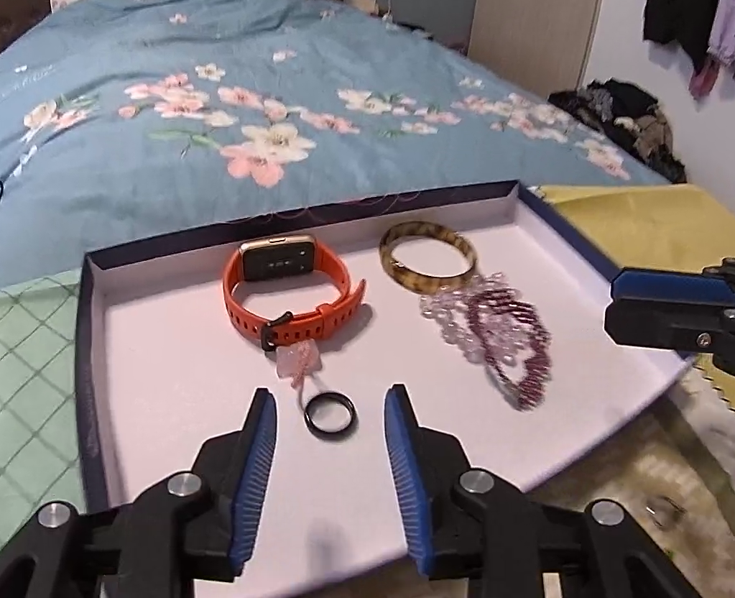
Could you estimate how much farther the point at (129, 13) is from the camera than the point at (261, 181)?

The point at (129, 13) sits 796 mm further back.

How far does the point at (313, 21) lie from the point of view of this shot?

The camera is 1369 mm from the point at (313, 21).

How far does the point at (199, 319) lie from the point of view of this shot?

Roughly 217 mm.

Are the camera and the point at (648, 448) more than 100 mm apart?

Yes.

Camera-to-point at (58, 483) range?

Depth: 140 mm.

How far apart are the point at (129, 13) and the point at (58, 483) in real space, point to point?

About 1758 mm apart.

